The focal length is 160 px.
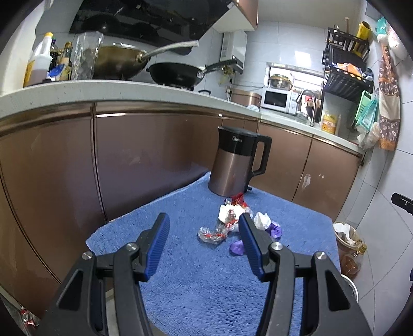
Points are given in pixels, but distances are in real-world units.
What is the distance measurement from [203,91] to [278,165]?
32.25 inches

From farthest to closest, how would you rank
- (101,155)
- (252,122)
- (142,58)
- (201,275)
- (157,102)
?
1. (252,122)
2. (142,58)
3. (157,102)
4. (101,155)
5. (201,275)

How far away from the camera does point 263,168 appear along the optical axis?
1.871 ft

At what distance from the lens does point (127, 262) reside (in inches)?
2.45

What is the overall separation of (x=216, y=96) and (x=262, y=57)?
2.597ft

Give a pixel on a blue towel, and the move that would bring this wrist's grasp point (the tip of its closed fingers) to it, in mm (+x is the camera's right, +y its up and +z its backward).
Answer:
(196,284), offset (-14, -170, -110)

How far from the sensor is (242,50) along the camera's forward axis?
1.336 m

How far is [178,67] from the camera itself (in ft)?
2.069

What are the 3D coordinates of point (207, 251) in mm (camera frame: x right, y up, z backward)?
(6, -173, -325)

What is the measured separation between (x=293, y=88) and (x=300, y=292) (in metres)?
1.835

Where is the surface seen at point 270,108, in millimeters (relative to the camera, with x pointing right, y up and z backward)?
(727, 714, -1527)

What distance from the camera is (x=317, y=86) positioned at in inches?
48.23

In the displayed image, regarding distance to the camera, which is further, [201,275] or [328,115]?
[328,115]

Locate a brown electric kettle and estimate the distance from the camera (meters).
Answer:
(236,165), 0.531 meters

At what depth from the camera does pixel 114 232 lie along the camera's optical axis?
31.4 centimetres

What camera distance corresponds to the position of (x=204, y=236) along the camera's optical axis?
348mm

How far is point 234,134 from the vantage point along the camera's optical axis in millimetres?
498

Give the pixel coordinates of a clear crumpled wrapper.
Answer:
(212,234)

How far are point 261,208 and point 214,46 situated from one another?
153.3 centimetres

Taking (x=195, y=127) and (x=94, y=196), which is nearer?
(x=94, y=196)
